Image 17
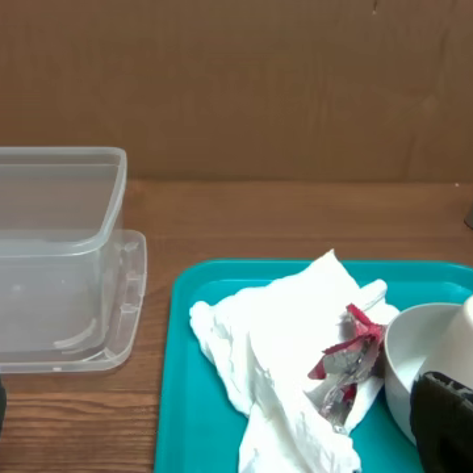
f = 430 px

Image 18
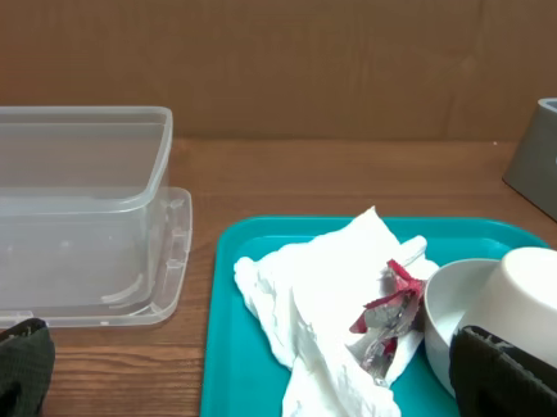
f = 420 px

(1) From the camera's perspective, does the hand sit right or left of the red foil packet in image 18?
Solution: Left
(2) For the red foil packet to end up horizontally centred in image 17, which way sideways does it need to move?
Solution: Left
